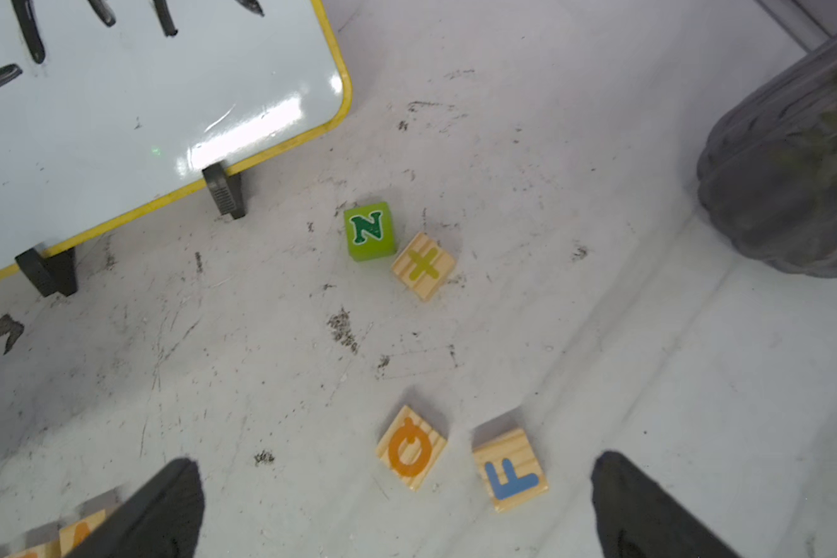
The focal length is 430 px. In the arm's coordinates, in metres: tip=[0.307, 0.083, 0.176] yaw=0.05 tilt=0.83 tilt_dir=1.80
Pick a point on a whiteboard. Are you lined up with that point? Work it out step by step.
Whiteboard: pixel (93, 125)
Going straight down, the gripper lands at: (448, 433)
Error right in the image ≈ -0.217 m
Error up in the image ≈ 0.170 m
Image right, in the arm's axes = (cos(yaw), sin(yaw)) = (cos(0.05), sin(0.05)) = (0.999, 0.050)
Image up, in the arm's axes = (-sin(yaw), cos(yaw)) = (-0.050, 0.999)
Move = error right · image right + error up · image up = -0.217 · (0.999, 0.050) + 0.170 · (-0.050, 0.999) = (-0.225, 0.159) m
Goal = tip + move = (0.307, 0.083) + (-0.225, 0.159) = (0.082, 0.242) m
Distance to move = √((-0.225)² + 0.159²) = 0.276 m
Lined up (within 0.02 m)? 0.276 ≥ 0.02, so no
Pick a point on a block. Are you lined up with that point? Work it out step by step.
Block: pixel (413, 444)
Going straight down, the gripper lands at: (448, 433)
Error right in the image ≈ -0.018 m
Error up in the image ≈ -0.004 m
Image right, in the arm's axes = (cos(yaw), sin(yaw)) = (cos(0.05), sin(0.05)) = (0.999, 0.050)
Image up, in the arm's axes = (-sin(yaw), cos(yaw)) = (-0.050, 0.999)
Move = error right · image right + error up · image up = -0.018 · (0.999, 0.050) + (-0.004) · (-0.050, 0.999) = (-0.018, -0.005) m
Goal = tip + move = (0.307, 0.083) + (-0.018, -0.005) = (0.289, 0.078) m
Distance to move = √((-0.018)² + (-0.005)²) = 0.019 m
Lined up (within 0.02 m)? 0.019 < 0.02, so yes
